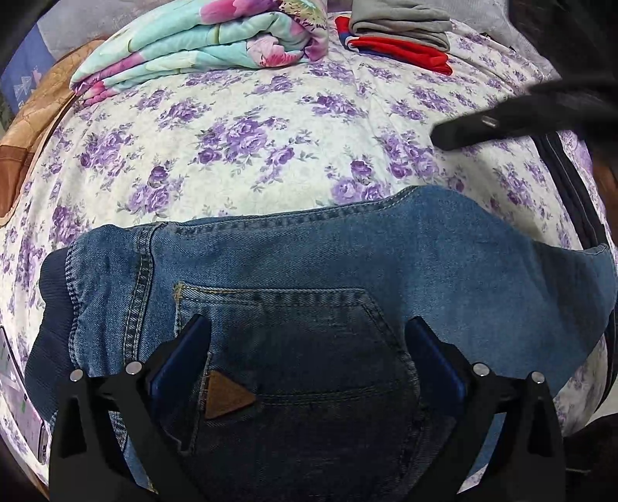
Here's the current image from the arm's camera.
| the surface at column 292, row 229 camera depth | 118 mm |
| the surface at column 272, row 184 distance to camera | 152 mm |
| depth to the surface at column 147, row 208 | 142 mm |
